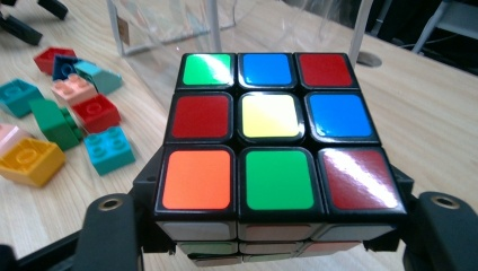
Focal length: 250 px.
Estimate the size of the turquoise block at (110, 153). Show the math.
Actual size: about 3.5 cm
Opposite edges: (101, 133), (117, 168)
Size in pixels = sqrt((117 - 101)^2 + (168 - 133)^2) = 38 px
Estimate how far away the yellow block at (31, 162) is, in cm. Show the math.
Actual size: about 3.6 cm
Opposite edges: (27, 183), (37, 140)
Size in pixels = sqrt((37 - 27)^2 + (183 - 140)^2) = 44 px
Depth = focal length * actual size / size in pixels = 250 * 3.6 / 44 = 20.5 cm
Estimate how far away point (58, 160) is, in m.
0.206
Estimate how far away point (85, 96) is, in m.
0.263
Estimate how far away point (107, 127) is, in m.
0.240
